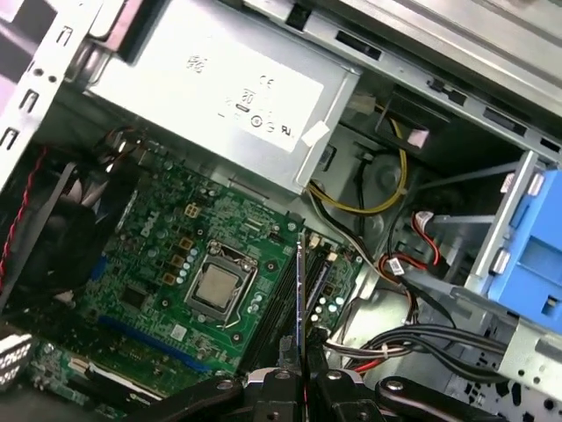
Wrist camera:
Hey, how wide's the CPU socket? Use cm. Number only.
4.8
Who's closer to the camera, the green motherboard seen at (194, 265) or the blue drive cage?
blue drive cage
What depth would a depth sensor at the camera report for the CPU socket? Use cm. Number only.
32.5
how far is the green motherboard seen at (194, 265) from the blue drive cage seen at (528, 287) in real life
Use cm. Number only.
25.8
